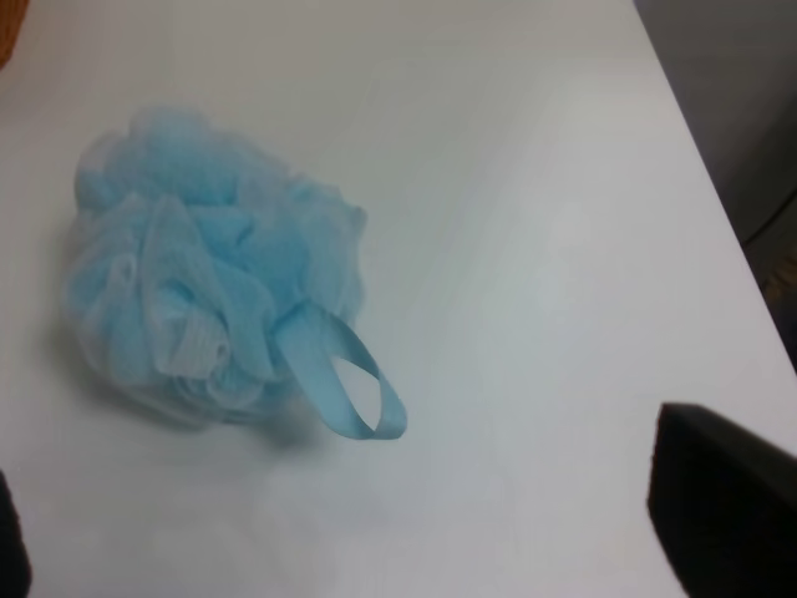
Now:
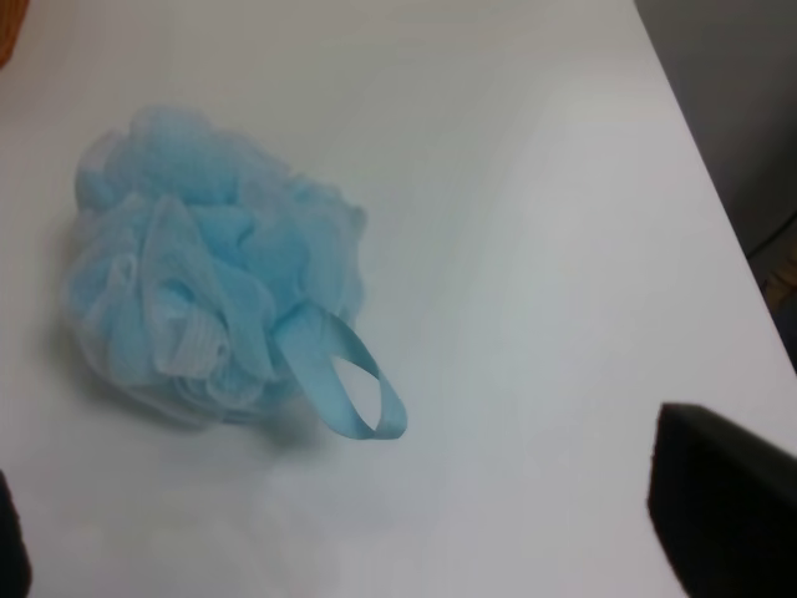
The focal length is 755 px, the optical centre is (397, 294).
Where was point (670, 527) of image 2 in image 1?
on the gripper
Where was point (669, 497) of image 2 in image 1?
on the gripper
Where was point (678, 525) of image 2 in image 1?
on the gripper
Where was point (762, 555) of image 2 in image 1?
on the gripper
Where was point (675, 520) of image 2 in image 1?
on the gripper
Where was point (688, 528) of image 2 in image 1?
on the gripper
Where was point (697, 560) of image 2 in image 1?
on the gripper
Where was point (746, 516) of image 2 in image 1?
on the gripper
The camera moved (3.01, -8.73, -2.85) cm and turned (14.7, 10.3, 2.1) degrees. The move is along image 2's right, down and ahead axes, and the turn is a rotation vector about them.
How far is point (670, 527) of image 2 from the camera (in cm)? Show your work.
Same point in image 1: it moves with the camera, so can't triangulate
Depth by eye ≈ 11.0 cm
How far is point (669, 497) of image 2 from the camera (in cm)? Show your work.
Same point in image 1: it moves with the camera, so can't triangulate
Depth by eye ≈ 11.0 cm
